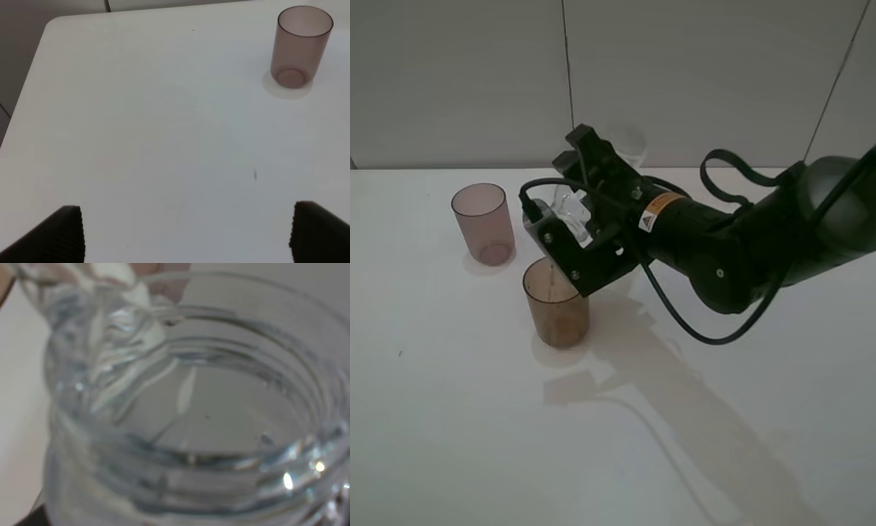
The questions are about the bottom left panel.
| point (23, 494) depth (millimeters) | 384 |
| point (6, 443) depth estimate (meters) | 0.356 |
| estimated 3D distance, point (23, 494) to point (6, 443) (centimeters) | 6.8 |
